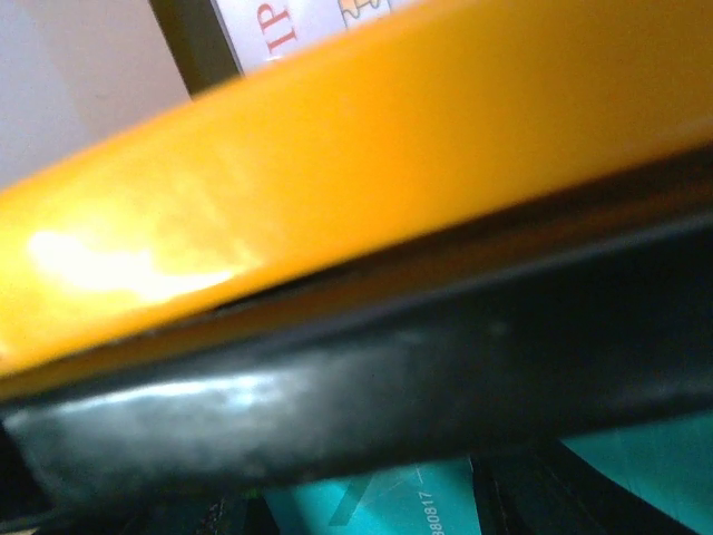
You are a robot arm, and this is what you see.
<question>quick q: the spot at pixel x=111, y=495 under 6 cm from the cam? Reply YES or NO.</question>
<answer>YES.</answer>
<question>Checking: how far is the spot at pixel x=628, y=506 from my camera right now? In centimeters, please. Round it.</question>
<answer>Approximately 5 cm.</answer>
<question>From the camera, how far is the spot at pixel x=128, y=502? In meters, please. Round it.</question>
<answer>Approximately 0.04 m.</answer>
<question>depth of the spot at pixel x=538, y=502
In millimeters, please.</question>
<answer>Approximately 62 mm.</answer>
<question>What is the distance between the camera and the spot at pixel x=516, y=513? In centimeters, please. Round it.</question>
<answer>Approximately 8 cm.</answer>
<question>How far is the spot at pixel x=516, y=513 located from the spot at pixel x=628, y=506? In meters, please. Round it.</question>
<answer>Approximately 0.03 m.</answer>
